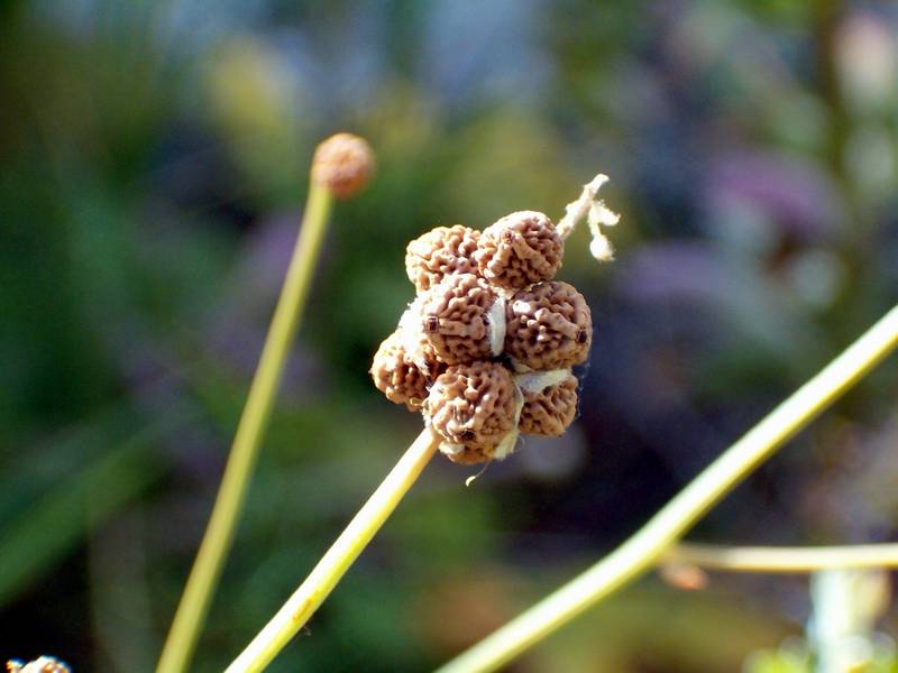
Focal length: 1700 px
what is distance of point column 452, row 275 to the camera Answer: ~3.6 in
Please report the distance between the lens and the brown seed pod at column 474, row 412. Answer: ~3.4 in
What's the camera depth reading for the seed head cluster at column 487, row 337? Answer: ~3.5 in
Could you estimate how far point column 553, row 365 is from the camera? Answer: ~3.5 in
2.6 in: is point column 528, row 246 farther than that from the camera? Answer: Yep
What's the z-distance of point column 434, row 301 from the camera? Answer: ~3.5 in
